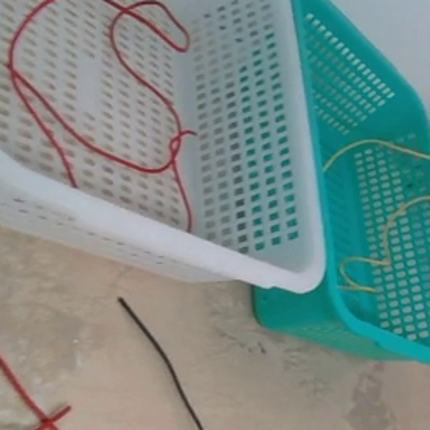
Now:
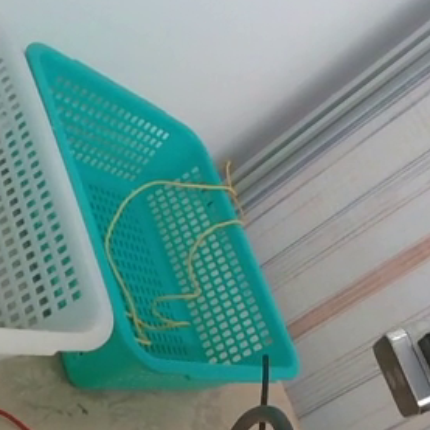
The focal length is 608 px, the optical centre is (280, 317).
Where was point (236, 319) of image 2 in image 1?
[421, 297]
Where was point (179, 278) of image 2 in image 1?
[370, 243]
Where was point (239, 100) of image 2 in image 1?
out of view
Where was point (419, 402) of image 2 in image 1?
moved
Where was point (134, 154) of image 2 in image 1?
[354, 108]
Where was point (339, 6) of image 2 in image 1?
out of view
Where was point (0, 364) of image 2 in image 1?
[201, 285]
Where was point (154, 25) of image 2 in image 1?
out of view
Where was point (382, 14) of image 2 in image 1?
out of view
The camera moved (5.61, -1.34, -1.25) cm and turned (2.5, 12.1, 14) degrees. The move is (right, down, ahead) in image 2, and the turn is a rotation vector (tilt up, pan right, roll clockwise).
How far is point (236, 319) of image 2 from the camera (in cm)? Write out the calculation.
Same point in image 1: (421, 297)
Lens distortion: small
Corrected for the turn = (421, 297) rotated by (-2.5, -12.1, -14) degrees = (286, 306)
Disparity in x = 286 − 236 = 50 px
Pixels from centre = 286 − 280 = 6 px
Depth = (focal length × move right − pixels from centre × move ahead) ÷ disparity = (608 × 5.61 − 6 × (-1.25)) ÷ 50 = (3410.88 − (-7.5)) ÷ 50 = 3418.38 ÷ 50 = 68.4 cm
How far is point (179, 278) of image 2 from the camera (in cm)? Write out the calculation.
Same point in image 1: (370, 243)
Lens distortion: small
Corrected for the turn = (370, 243) rotated by (-2.5, -12.1, -14) degrees = (225, 266)
Disparity in x = 225 − 179 = 46 px
Pixels from centre = 225 − 280 = -55 px
Depth = (focal length × move right − pixels from centre × move ahead) ÷ disparity = (608 × 5.61 − (-55) × (-1.25)) ÷ 46 = (3410.88 − 68.75) ÷ 46 = 3342.13 ÷ 46 = 72.7 cm
